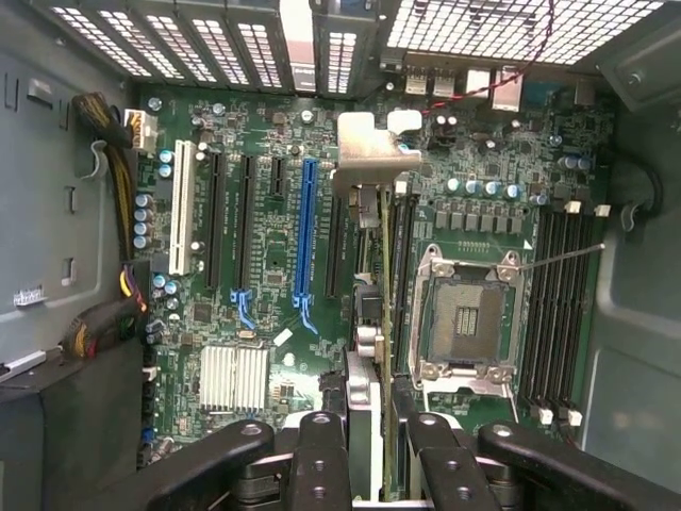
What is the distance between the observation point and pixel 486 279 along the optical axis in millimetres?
289

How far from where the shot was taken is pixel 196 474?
83 millimetres

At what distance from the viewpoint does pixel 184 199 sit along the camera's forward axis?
0.27 metres

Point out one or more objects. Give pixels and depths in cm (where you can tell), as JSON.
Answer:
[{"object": "motherboard", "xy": [266, 318], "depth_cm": 28.8}, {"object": "CPU socket", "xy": [468, 309], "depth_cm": 29.1}, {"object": "gpu", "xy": [367, 318]}]

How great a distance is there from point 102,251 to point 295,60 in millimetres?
163

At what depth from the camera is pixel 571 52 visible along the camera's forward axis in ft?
0.76

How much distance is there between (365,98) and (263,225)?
0.359 ft

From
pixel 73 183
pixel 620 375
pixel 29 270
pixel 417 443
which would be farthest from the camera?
pixel 620 375

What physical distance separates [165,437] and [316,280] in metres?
0.15

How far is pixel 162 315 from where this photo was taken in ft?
0.93

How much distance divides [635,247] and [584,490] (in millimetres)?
239

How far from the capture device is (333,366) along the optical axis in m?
0.29

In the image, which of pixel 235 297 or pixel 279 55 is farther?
pixel 235 297

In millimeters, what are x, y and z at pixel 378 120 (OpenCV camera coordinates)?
(26, -94, 280)

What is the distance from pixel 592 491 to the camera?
8.0 centimetres

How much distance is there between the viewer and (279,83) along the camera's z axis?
0.26 metres

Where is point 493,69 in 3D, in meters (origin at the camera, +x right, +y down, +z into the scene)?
(0.094, -0.117, 0.255)

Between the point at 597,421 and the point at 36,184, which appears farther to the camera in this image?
the point at 597,421
